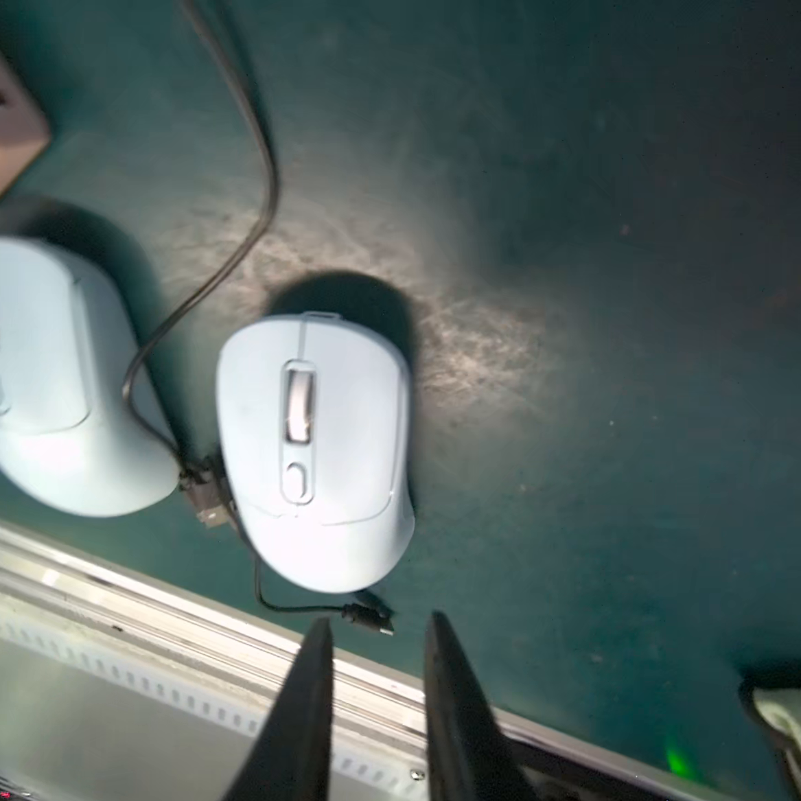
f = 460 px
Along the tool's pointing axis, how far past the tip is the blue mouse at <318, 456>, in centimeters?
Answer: It's 5 centimeters.
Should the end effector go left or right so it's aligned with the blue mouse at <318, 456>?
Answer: From what I can see, left.
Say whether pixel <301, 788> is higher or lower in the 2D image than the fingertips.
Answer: In the 2D image, pixel <301, 788> appears lower than the fingertips.
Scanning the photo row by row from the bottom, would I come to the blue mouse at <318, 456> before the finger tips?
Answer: No.
